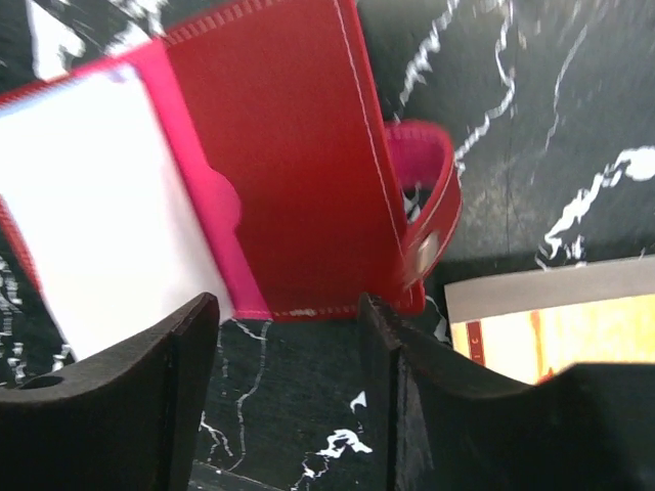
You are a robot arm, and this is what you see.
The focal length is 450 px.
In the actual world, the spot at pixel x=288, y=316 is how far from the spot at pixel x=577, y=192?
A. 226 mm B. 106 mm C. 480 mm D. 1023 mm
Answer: B
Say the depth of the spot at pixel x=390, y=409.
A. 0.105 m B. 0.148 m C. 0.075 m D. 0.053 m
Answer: C
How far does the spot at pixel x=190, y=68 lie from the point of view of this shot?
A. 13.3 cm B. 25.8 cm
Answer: A
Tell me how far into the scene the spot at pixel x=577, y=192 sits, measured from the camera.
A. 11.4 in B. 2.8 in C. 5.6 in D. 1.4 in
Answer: C
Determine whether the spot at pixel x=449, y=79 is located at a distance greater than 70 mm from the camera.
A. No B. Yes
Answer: B
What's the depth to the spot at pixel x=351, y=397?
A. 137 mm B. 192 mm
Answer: B
